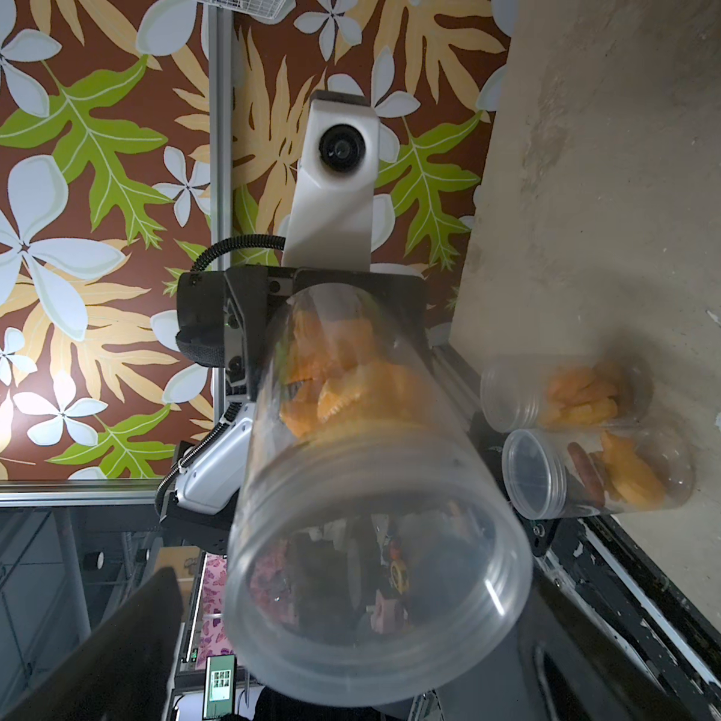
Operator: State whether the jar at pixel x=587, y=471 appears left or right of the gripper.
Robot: Right
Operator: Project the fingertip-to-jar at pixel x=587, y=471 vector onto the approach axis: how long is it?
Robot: Approx. 184 millimetres
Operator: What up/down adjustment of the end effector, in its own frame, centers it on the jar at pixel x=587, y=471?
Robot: Down by 125 millimetres
